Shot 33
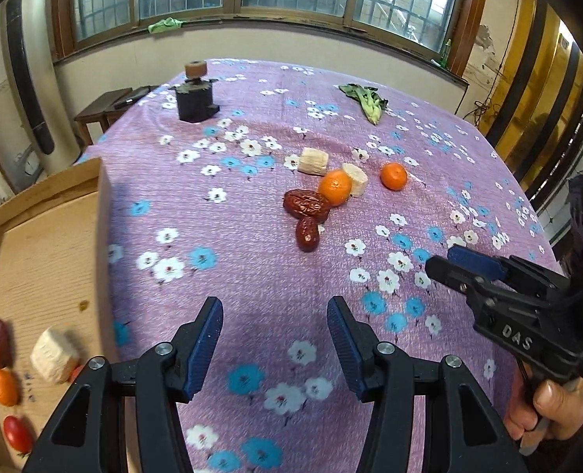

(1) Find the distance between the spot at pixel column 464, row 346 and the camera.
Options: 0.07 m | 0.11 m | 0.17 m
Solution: 0.17 m
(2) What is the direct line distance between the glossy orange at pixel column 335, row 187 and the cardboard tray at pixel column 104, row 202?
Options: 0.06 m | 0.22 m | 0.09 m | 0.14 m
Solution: 0.22 m
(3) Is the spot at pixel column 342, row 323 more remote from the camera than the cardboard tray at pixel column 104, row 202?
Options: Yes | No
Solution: No
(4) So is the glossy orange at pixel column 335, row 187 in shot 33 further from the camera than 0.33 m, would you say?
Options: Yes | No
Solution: No
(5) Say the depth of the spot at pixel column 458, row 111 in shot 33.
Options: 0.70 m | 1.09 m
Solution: 1.09 m
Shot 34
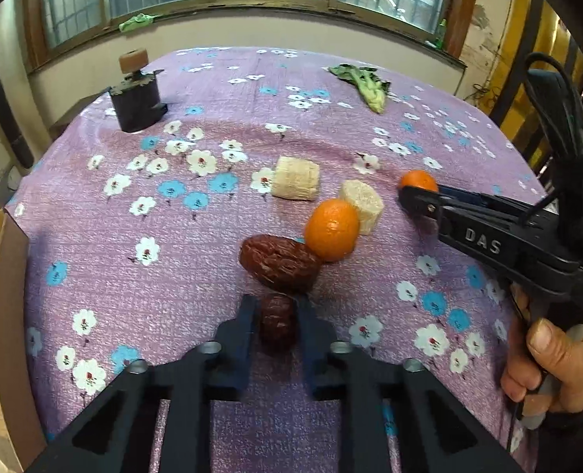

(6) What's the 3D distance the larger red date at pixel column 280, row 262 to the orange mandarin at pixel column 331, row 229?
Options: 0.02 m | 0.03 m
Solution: 0.03 m
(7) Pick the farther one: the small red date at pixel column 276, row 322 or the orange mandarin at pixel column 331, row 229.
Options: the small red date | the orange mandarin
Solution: the orange mandarin
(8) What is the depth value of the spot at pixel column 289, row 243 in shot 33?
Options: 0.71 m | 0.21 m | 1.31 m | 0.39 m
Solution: 0.21 m
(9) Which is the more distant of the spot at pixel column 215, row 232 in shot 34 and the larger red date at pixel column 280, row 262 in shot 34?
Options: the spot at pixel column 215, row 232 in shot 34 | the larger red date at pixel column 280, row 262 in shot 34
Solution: the spot at pixel column 215, row 232 in shot 34
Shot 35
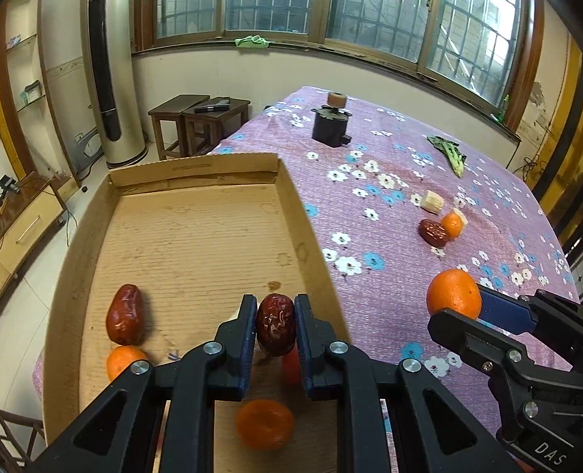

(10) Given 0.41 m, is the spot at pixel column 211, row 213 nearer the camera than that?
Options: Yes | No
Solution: Yes
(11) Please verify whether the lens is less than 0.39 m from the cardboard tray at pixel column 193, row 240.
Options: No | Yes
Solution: Yes
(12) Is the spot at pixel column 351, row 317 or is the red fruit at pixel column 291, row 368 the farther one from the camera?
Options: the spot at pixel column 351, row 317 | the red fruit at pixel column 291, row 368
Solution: the spot at pixel column 351, row 317
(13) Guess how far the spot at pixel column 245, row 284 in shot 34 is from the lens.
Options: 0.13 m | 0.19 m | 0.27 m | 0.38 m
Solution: 0.13 m
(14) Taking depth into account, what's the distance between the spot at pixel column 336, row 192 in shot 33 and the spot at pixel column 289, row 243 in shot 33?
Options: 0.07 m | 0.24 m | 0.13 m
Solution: 0.07 m
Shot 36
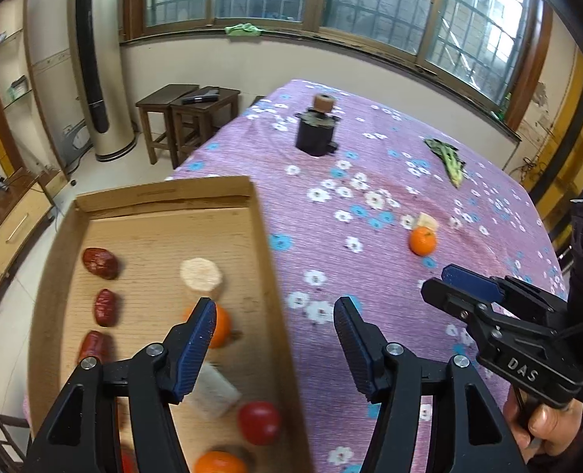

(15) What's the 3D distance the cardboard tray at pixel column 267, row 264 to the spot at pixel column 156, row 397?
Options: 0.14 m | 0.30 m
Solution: 0.14 m
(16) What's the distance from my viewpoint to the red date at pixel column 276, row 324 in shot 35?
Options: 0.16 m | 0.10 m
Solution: 0.10 m
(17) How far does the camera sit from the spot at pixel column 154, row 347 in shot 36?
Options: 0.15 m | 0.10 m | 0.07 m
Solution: 0.07 m
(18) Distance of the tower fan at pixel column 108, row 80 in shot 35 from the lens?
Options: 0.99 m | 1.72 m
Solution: 0.99 m
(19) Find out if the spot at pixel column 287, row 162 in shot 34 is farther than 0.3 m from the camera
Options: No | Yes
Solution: No
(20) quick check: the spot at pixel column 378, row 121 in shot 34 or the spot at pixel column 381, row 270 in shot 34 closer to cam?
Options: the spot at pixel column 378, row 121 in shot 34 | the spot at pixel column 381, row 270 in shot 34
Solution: the spot at pixel column 381, row 270 in shot 34
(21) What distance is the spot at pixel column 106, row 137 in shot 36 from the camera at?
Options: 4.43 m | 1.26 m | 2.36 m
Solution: 1.26 m
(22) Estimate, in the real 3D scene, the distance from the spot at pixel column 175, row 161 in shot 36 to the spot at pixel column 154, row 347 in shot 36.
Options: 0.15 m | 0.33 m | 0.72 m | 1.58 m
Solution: 1.58 m
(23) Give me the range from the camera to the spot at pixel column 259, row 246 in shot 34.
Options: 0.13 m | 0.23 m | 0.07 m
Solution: 0.13 m
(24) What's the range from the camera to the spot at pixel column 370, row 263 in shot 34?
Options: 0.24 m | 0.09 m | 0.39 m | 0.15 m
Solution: 0.15 m
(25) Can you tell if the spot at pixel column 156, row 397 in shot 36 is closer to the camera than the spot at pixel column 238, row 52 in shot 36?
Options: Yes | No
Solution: Yes
